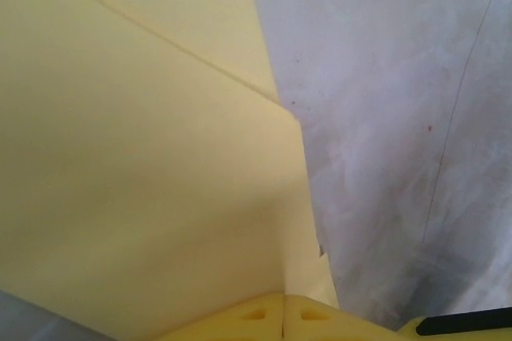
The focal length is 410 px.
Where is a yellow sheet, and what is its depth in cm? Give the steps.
Position in the image: (135, 197)
Edges: (39, 304), (181, 51)
Size in the image = sqrt((181 - 39)^2 + (304 - 51)^2) = 290 px
Real size ≈ 4.5 cm
Distance from the camera = focal length * real size / size in the image = 410 * 4.5 / 290 = 6.4 cm
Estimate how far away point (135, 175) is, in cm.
6.5
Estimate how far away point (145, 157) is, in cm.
6.5
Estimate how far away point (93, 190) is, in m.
0.061
